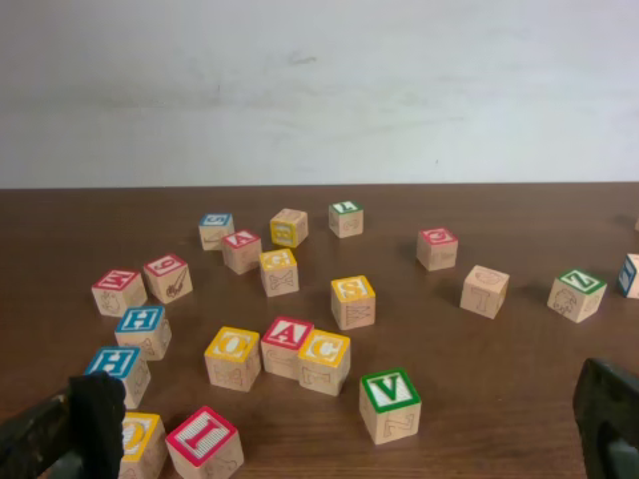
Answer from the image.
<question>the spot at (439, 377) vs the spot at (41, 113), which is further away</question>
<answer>the spot at (41, 113)</answer>
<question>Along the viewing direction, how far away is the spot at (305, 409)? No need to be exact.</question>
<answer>29 cm</answer>
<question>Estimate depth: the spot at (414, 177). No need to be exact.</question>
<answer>62 cm</answer>
